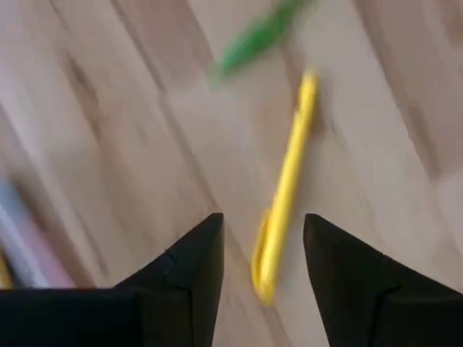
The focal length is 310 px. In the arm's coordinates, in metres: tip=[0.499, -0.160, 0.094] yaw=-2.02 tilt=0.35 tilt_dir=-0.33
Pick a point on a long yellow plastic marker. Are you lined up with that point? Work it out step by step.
Long yellow plastic marker: at (273, 227)
Spot straight below the gripper: (263, 207)
Offset right in the picture ≈ 0.005 m
Offset up in the picture ≈ -0.011 m
Picture right, in the arm's axes = (cos(yaw), sin(yaw)) = (cos(-2.02), sin(-2.02)) = (-0.434, -0.901)
Picture up, in the arm's axes = (-sin(yaw), cos(yaw)) = (0.901, -0.434)
Move = offset right × picture right + offset up × picture up = 0.005 × (-0.434, -0.901) + (-0.011) × (0.901, -0.434) = (-0.012, 0.000) m
Goal = tip + move = (0.499, -0.160) + (-0.012, 0.000) = (0.487, -0.160) m
Length of the move = √((-0.012)² + 0.000²) = 0.012 m
Lined up (within 0.02 m)? 0.012 < 0.02, so yes
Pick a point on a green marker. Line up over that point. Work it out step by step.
Green marker: at (264, 33)
Spot straight below the gripper: (263, 207)
Offset right in the picture ≈ 0.001 m
Offset up in the picture ≈ 0.102 m
Picture right, in the arm's axes = (cos(yaw), sin(yaw)) = (cos(-2.02), sin(-2.02)) = (-0.434, -0.901)
Picture up, in the arm's axes = (-sin(yaw), cos(yaw)) = (0.901, -0.434)
Move = offset right × picture right + offset up × picture up = 0.001 × (-0.434, -0.901) + 0.102 × (0.901, -0.434) = (0.091, -0.045) m
Goal = tip + move = (0.499, -0.160) + (0.091, -0.045) = (0.590, -0.205) m
Length of the move = √(0.091² + (-0.045)²) = 0.102 m
Lined up before moving (within 0.02 m)? 0.102 ≥ 0.02, so no
